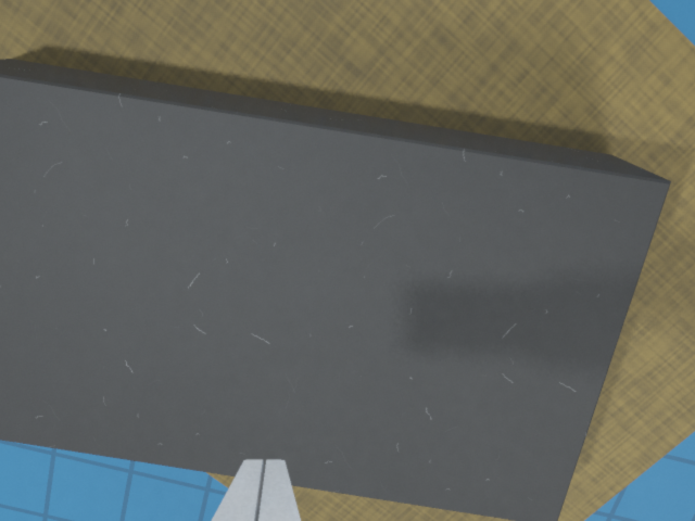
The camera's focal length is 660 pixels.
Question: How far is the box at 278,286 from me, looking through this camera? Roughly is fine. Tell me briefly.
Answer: Roughly 21cm.

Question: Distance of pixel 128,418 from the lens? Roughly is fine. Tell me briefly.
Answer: It's about 22cm away.

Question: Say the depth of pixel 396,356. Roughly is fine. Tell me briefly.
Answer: Estimated at 22cm.

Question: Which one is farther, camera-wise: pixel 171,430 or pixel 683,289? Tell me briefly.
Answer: I think pixel 683,289.

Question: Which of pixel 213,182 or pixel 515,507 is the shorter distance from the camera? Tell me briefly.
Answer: I'd say pixel 213,182.

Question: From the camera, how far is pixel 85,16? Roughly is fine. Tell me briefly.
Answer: Roughly 23cm.

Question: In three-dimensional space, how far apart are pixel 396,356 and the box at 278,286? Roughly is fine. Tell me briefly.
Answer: Estimated: 5cm.

